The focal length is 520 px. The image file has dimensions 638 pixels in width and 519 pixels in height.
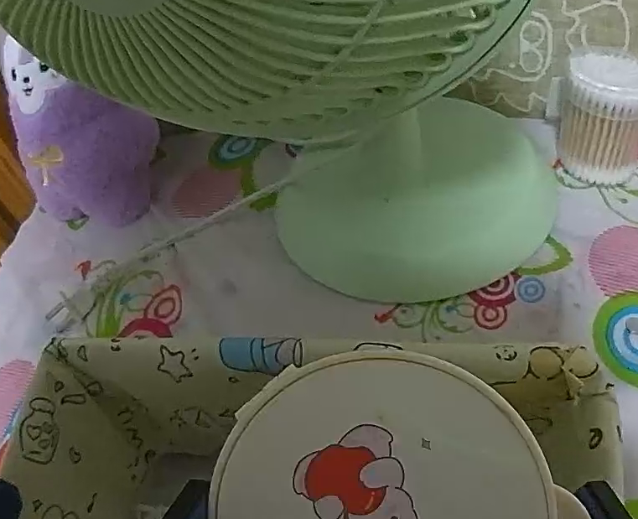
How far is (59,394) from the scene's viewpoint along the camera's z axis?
177 millimetres

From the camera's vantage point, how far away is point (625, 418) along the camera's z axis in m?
0.20

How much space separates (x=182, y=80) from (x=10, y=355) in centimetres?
27.9

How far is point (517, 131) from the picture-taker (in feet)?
1.00

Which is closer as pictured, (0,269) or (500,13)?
(500,13)

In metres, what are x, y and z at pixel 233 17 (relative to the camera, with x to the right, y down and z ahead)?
(-0.024, -0.064, 0.124)

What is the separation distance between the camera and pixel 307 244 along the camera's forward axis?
30.2 cm

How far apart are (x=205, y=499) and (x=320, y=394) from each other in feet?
0.12

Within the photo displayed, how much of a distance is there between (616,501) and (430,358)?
0.05m

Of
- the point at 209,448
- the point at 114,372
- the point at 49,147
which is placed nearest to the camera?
the point at 114,372

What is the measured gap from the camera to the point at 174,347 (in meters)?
0.16

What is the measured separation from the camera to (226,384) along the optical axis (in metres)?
0.16

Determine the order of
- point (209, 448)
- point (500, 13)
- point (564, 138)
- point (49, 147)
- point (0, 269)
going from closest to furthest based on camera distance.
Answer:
point (500, 13)
point (209, 448)
point (564, 138)
point (49, 147)
point (0, 269)

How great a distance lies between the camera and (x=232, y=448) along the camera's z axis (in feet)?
0.35

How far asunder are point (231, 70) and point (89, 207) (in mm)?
268

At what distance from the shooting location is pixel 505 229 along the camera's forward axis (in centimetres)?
27.0

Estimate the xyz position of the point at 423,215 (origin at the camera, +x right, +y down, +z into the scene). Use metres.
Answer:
(0.057, -0.025, 0.279)

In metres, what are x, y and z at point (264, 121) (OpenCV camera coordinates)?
(-0.020, -0.049, 0.176)

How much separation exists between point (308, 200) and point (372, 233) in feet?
0.17

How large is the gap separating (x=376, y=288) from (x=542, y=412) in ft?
0.48

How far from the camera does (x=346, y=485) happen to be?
0.10 m

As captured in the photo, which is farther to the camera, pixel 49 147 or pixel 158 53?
pixel 49 147

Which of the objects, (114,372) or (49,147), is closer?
(114,372)
